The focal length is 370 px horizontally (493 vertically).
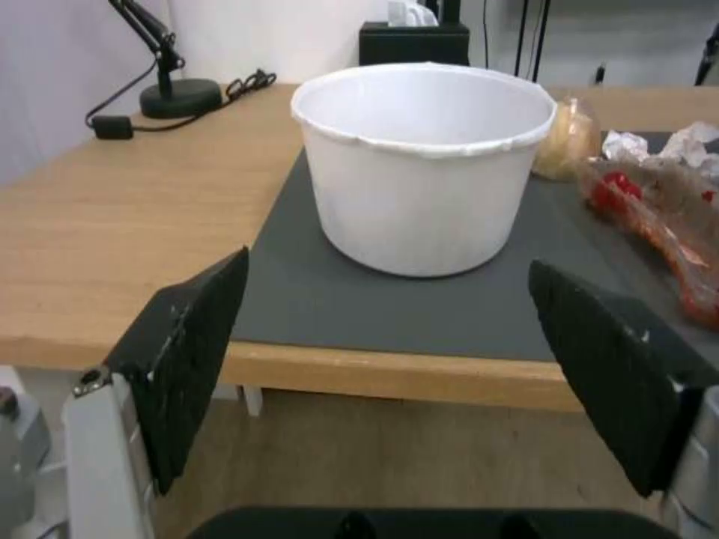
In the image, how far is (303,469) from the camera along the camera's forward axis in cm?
106.3

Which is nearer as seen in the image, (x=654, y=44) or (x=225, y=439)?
(x=225, y=439)

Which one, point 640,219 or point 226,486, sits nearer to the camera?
point 640,219

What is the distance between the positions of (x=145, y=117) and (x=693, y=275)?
0.764 m

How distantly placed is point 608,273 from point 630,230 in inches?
2.48

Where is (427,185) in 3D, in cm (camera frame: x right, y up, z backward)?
(4.6, 4.3, -24.4)

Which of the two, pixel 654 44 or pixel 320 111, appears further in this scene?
pixel 654 44

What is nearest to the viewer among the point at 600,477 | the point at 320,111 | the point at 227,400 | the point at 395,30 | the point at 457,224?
the point at 457,224

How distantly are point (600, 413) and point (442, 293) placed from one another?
190mm

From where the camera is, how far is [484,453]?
1.078m

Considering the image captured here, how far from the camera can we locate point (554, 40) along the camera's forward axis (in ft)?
8.911

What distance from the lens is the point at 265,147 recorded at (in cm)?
52.6

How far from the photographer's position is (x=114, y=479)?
6.1 cm

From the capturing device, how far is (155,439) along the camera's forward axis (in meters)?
0.076

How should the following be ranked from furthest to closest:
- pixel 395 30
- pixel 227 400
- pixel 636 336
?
1. pixel 227 400
2. pixel 395 30
3. pixel 636 336

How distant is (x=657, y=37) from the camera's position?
2.657m

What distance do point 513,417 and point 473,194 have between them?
1.072m

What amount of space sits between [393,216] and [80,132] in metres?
0.952

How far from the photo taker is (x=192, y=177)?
0.457 m

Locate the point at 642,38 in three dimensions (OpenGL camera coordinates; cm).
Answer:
(209.1, 128.9, -266.6)

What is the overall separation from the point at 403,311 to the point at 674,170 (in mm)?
309

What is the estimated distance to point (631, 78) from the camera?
108.90 inches

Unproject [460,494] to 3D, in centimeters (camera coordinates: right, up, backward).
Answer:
(28.1, -46.3, -100.0)
